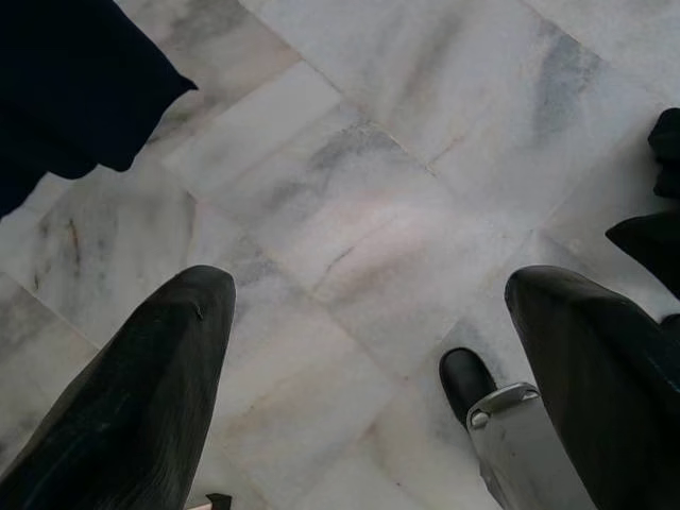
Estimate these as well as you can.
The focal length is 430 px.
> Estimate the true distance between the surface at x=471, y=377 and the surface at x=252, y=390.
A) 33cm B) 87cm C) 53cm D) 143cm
A)
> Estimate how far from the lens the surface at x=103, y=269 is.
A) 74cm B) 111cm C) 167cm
A)
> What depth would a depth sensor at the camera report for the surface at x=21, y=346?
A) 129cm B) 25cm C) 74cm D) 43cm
C)
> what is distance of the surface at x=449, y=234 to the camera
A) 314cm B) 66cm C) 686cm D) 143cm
B)
